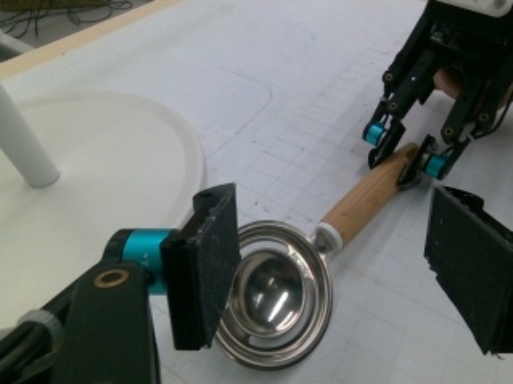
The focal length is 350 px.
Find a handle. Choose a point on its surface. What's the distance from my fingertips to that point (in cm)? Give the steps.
Where the fingertips would meet: pixel (328, 215), depth ≈ 11.4 cm
Handle: pixel (357, 208), depth ≈ 21.6 cm
Ahead = object depth − fingertip depth = 21.6 − 11.4 = 10.2 cm
Right of the fingertips ≈ 2.7 cm
Down from the fingertips ≈ 0.2 cm
Distance = √(ahead² + right² + down²) = √(10.2² + 2.7² + 0.2²) = 10.6 cm
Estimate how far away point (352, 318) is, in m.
0.192
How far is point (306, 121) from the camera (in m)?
0.307
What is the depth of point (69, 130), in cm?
26.6
